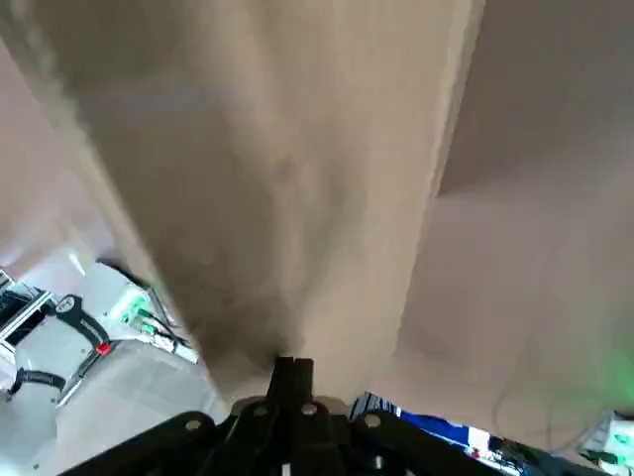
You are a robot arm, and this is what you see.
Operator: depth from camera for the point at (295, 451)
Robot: 3.3 inches
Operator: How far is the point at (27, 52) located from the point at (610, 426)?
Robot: 28.8 inches
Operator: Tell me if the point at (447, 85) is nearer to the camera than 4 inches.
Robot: no
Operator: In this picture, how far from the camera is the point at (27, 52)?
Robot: 3.1 inches
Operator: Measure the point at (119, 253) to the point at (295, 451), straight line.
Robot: 32.4 inches
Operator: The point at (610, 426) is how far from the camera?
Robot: 21.3 inches
